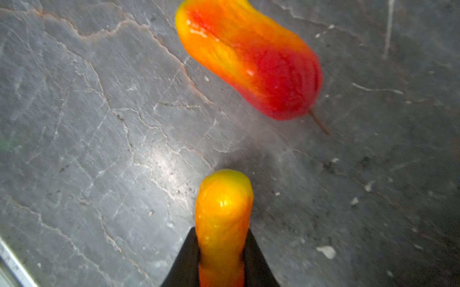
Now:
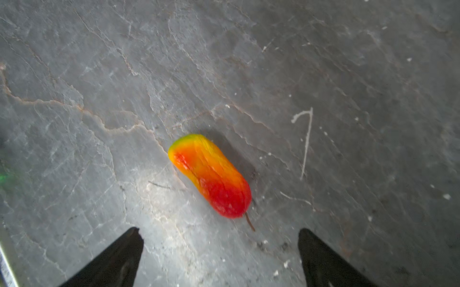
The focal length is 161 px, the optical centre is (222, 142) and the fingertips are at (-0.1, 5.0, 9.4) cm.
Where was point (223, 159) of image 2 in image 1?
[269, 18]
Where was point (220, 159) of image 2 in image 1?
[264, 16]
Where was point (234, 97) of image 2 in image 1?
out of view
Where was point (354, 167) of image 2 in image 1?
out of view
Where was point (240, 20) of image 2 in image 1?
out of view
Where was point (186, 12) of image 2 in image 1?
out of view
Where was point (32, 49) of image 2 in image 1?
out of view
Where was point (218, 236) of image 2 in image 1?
[265, 163]
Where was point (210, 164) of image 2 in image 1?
[250, 23]
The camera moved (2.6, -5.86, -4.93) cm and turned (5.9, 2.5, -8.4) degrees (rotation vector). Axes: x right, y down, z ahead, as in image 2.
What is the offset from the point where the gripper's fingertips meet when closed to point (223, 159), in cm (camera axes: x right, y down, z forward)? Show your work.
In image 1: (269, 18)
Lens distortion: small
Without the rotation = (269, 18) rotated by (-5.9, -2.5, 8.4) degrees = (274, 51)
Parallax in y = 51 − 159 = -108 px
Pixels from centre = 51 − 142 = -91 px
Depth = (focal length × move down − pixels from centre × move ahead) ÷ parallax = (161 × (-5.86) − (-91) × (-4.93)) ÷ (-108) = (-943.46 − 448.63) ÷ (-108) = -1392.09 ÷ (-108) = 12.9 cm
Right of the camera = (x − centre x) × depth ÷ focal length = (223 − 222) × 12.9 ÷ 161 = 0.1 cm
Down from the camera = (y − centre y) × depth ÷ focal length = (159 − 142) × 12.9 ÷ 161 = 1.4 cm
From the fingertips = (right, down, depth) − fingertips = (0.1, 1.4, 12.9) − (-0.1, 5.0, 9.4) = (0.2, -3.6, 3.5) cm
Between the fingers? no
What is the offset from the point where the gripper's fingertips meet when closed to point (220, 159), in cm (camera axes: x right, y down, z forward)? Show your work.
In image 1: (264, 16)
Lens distortion: small
Without the rotation = (264, 16) rotated by (-5.9, -2.5, 8.4) degrees = (269, 48)
Parallax in y = 48 − 159 = -111 px
Pixels from centre = 48 − 142 = -94 px
Depth = (focal length × move down − pixels from centre × move ahead) ÷ parallax = (161 × (-5.86) − (-94) × (-4.93)) ÷ (-111) = (-943.46 − 463.42) ÷ (-111) = -1406.88 ÷ (-111) = 12.7 cm
Right of the camera = (x − centre x) × depth ÷ focal length = (220 − 222) × 12.7 ÷ 161 = -0.2 cm
Down from the camera = (y − centre y) × depth ÷ focal length = (159 − 142) × 12.7 ÷ 161 = 1.3 cm
From the fingertips = (right, down, depth) − fingertips = (-0.2, 1.3, 12.7) − (-0.1, 5.0, 9.4) = (-0.1, -3.7, 3.3) cm
Between the fingers? no
